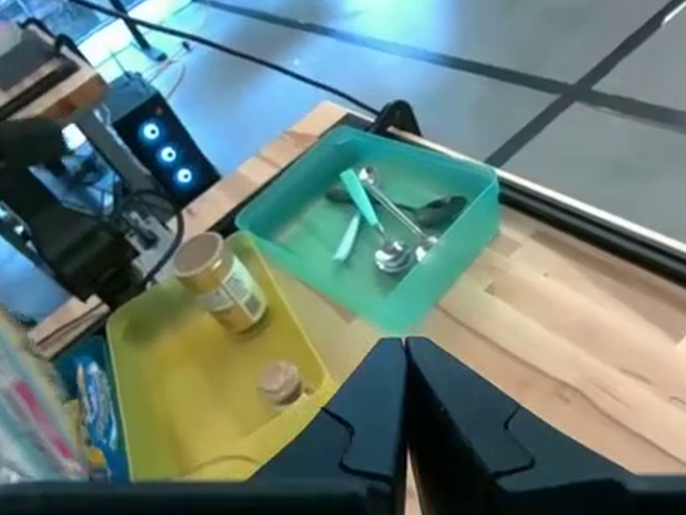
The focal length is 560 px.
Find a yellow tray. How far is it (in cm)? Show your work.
Position in the image: (204, 430)
Endpoints: (122, 424), (297, 323)
Size in pixels = sqrt((297 - 122)^2 + (424 - 323)^2) = 202 px
Actual size ≈ 19.4 cm
Distance from the camera = focal length * actual size / size in pixels = 560 * 19.4 / 202 = 53.8 cm
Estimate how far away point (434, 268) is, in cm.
52.2
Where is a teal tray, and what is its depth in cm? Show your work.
Position in the image: (292, 222)
Endpoints: (325, 293), (414, 146)
Size in pixels = sqrt((414 - 325)^2 + (293 - 146)^2) = 172 px
Actual size ≈ 19.7 cm
Distance from the camera = focal length * actual size / size in pixels = 560 * 19.7 / 172 = 64.1 cm
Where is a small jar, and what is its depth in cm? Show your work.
Position in the image: (213, 275)
Endpoints: (187, 242), (254, 327)
Size in pixels = sqrt((254 - 187)^2 + (327 - 242)^2) = 108 px
Actual size ≈ 11.2 cm
Distance from the camera = focal length * actual size / size in pixels = 560 * 11.2 / 108 = 58.1 cm
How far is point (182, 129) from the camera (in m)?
2.30
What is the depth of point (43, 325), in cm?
76.6
